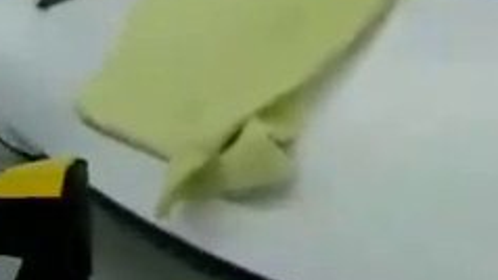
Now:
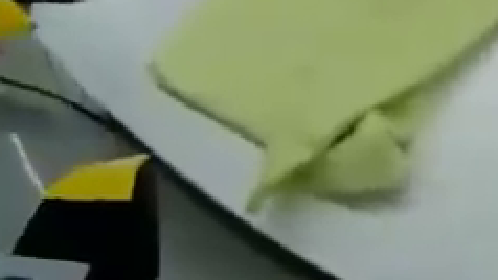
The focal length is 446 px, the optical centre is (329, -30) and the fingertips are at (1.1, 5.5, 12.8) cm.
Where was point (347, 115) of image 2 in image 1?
[231, 123]
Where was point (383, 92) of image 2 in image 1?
[261, 101]
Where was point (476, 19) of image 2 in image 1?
[338, 32]
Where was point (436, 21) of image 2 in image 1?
[307, 38]
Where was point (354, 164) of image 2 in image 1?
[242, 165]
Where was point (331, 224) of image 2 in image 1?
[228, 220]
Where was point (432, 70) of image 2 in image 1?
[303, 77]
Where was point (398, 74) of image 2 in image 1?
[275, 84]
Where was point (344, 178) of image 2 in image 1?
[235, 179]
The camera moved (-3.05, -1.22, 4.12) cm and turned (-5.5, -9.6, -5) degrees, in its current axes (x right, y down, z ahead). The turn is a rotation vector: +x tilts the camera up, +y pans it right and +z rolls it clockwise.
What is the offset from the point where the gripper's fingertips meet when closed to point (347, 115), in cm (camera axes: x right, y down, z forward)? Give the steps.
In image 1: (231, 123)
Lens distortion: too large to triangulate
Depth: about 21.9 cm
Right of the camera: about 0.9 cm
Down from the camera: about 7.5 cm
Offset = (right, down, depth) - fingertips = (0.9, 7.5, 21.9) - (1.1, 5.5, 12.8) = (-0.2, 2.0, 9.1) cm
Between the fingers? no
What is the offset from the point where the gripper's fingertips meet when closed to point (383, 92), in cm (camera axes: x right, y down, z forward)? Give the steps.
In image 1: (261, 101)
Lens distortion: too large to triangulate
Depth: about 22.3 cm
Right of the camera: about 2.8 cm
Down from the camera: about 6.4 cm
Offset = (right, down, depth) - fingertips = (2.8, 6.4, 22.3) - (1.1, 5.5, 12.8) = (1.7, 0.9, 9.5) cm
Between the fingers? no
